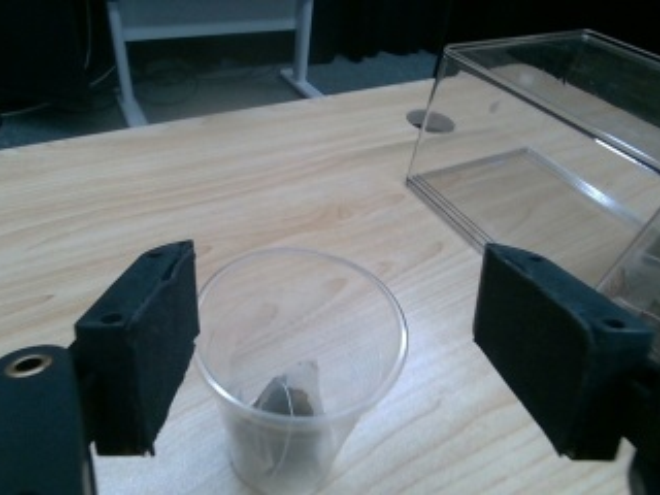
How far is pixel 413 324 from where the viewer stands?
271 mm

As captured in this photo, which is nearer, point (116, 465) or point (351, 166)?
point (116, 465)

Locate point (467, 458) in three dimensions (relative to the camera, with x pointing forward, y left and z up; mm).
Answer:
(217, -64, -100)

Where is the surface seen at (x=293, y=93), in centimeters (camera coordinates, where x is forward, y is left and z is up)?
(185.7, 15.3, 64.0)

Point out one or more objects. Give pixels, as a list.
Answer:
- clear plastic cup [304, 351]

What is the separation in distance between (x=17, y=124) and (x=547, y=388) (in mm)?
1800

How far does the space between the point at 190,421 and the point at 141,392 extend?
6.10 inches

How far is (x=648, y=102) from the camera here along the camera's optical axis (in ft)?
1.15

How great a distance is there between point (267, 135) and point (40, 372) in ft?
1.20

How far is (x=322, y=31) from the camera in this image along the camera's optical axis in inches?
81.80

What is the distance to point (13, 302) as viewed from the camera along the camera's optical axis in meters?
0.24

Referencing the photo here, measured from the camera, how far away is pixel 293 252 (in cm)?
16.9

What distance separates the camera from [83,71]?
1.27 meters

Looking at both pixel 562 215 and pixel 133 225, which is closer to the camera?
pixel 562 215

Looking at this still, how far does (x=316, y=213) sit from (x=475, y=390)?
16.1cm

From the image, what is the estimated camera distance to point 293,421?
4.86 inches

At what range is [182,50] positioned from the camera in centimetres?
190.7

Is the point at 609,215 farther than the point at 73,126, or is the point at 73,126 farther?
the point at 73,126
